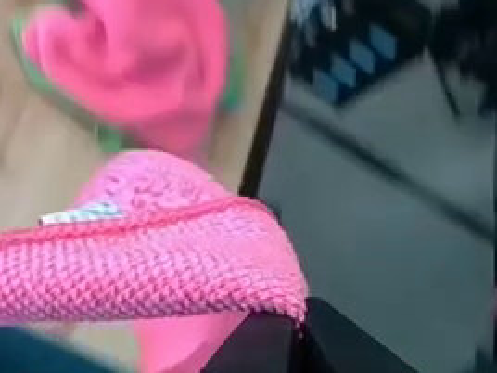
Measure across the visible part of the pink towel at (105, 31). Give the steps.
Real size ≈ 17.8 cm
Endpoints: (29, 22), (226, 47)
Apparent size = √((226 - 29)² + (47 - 22)²) = 199 px
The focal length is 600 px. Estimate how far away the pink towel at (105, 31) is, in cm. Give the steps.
Distance from the camera = focal length · real size / apparent size = 600 · 17.8 / 199 = 53.7 cm
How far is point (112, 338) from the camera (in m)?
0.50
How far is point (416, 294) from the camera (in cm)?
226.3
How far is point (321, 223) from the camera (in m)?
2.12
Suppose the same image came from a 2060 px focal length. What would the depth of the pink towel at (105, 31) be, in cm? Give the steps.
Distance from the camera = focal length · real size / apparent size = 2060 · 17.8 / 199 = 184.3 cm
